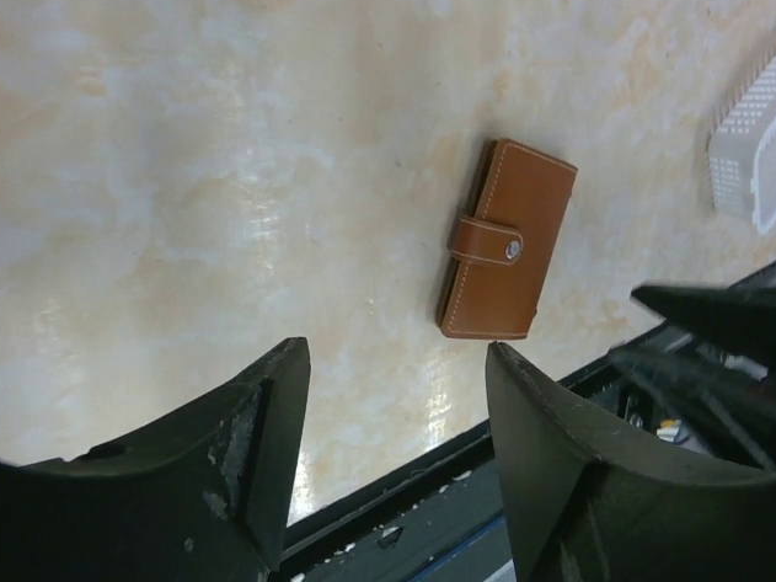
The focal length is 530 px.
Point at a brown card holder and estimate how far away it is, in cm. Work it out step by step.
Pixel: (502, 238)
Edge pixels: (474, 338), (531, 148)
Apparent size = sqrt((531 - 474)^2 + (338 - 148)^2) = 198 px
Actual size ≈ 10.4 cm
Distance = focal length * actual size / apparent size = 530 * 10.4 / 198 = 27.8 cm
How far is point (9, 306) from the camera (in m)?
0.168
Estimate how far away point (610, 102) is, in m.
0.326
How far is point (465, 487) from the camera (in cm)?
36.2
